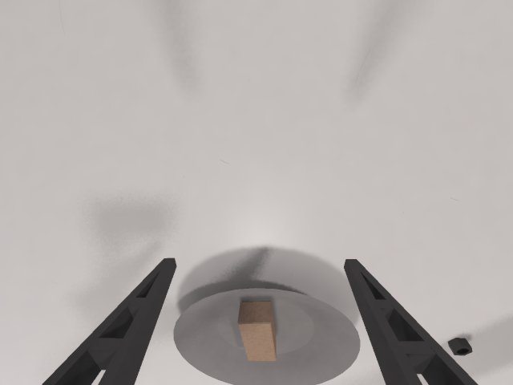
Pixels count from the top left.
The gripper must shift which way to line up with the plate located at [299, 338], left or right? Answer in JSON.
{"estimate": "right"}
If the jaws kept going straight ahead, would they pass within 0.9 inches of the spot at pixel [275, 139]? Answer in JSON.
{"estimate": false}
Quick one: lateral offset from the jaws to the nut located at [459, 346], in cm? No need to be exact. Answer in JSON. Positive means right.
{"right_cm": 19}
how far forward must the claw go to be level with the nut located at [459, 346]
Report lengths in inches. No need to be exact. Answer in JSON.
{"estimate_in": 2}
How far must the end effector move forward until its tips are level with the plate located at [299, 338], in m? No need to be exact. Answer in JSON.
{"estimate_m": 0.06}
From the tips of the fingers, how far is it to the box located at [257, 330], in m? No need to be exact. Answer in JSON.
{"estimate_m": 0.13}
